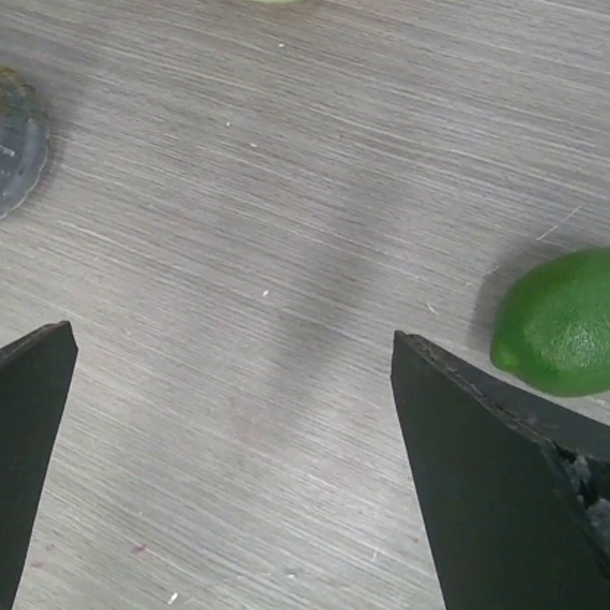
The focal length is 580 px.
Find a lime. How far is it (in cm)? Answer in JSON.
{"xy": [587, 320], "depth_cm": 25.4}
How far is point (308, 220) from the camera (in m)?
0.34
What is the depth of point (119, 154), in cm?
37.3
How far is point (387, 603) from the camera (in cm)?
31.9
